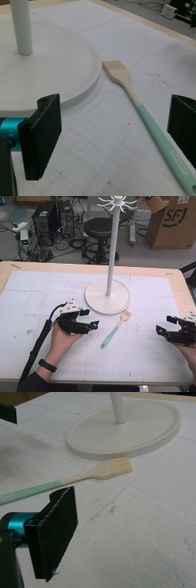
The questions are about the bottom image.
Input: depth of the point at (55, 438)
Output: 0.369 meters.
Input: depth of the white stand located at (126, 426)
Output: 0.301 meters.
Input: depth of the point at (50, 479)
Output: 0.265 meters.
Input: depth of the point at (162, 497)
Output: 0.183 meters.
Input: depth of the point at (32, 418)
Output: 0.502 meters.
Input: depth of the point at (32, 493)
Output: 0.248 meters.
